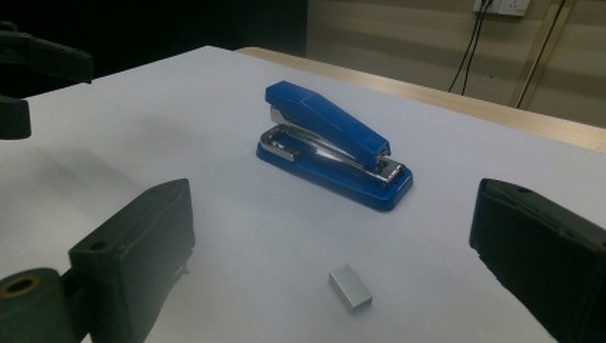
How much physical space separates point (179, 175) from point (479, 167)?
25.3 cm

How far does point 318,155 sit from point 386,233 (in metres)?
0.083

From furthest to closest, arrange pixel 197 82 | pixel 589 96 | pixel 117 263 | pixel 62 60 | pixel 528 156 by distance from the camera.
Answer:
pixel 589 96 > pixel 197 82 > pixel 528 156 > pixel 62 60 > pixel 117 263

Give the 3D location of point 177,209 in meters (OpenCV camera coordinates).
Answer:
(-0.033, 0.010, 0.082)

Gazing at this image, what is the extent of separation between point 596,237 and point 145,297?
9.2cm

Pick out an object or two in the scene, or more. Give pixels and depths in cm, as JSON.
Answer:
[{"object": "stapler", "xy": [332, 143], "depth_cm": 23.8}, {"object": "staples", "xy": [350, 286], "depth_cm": 16.9}]

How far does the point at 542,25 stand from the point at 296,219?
1.327 meters

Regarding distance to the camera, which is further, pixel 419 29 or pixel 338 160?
pixel 419 29

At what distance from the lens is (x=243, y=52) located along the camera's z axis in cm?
61.4

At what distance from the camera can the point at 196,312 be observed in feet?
0.546

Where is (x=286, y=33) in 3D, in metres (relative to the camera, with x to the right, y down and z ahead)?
(-0.062, -0.536, 1.208)

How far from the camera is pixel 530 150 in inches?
10.88

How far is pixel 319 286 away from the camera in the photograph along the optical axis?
177 mm

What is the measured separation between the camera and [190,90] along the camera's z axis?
0.408 metres

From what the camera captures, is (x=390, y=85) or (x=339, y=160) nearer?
(x=339, y=160)

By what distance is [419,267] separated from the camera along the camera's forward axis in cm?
18.4

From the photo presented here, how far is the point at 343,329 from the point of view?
6.17 inches

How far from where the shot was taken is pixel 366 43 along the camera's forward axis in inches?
57.64
